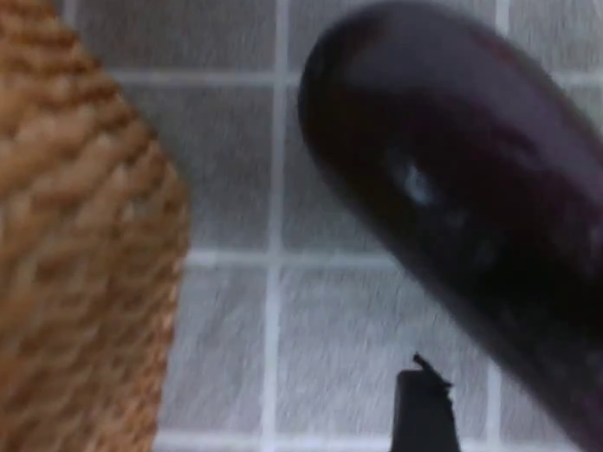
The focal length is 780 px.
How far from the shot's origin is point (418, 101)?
0.466ft

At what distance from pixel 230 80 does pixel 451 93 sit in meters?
0.06

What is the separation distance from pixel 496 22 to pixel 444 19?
0.110 feet

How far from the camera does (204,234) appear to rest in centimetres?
17.9

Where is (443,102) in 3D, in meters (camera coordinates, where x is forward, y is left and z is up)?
(0.142, -0.026, 0.022)

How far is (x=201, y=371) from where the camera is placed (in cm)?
17.6

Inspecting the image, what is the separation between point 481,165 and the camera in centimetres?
14.1

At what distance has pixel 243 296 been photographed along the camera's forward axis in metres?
0.18

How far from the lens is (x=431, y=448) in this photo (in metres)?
0.10

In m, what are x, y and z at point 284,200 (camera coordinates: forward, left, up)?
(0.180, 0.004, 0.006)

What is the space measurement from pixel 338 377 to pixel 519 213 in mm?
59

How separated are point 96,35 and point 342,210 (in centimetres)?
7.1

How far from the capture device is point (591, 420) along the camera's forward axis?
0.15 meters

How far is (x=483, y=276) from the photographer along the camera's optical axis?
144mm
